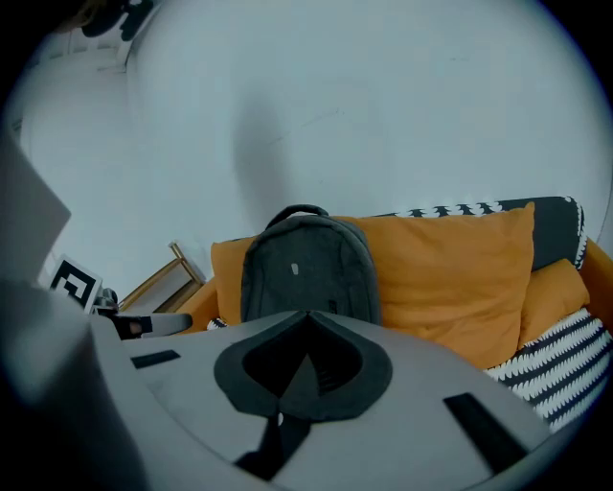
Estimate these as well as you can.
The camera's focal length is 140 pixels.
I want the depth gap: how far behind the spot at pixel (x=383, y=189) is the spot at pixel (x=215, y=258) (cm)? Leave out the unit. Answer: 23.9
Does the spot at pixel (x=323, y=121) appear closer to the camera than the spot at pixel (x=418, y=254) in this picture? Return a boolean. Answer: False
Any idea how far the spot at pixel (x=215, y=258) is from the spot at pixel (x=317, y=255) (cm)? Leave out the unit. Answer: 53.4
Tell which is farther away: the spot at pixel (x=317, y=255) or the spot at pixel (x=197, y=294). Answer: spot at pixel (x=197, y=294)
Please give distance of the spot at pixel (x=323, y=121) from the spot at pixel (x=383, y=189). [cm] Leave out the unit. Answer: 23.0
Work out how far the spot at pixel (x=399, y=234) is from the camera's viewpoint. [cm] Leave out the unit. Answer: 23.7
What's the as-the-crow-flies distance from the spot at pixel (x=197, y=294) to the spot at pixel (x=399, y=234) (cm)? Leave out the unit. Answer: 79.3
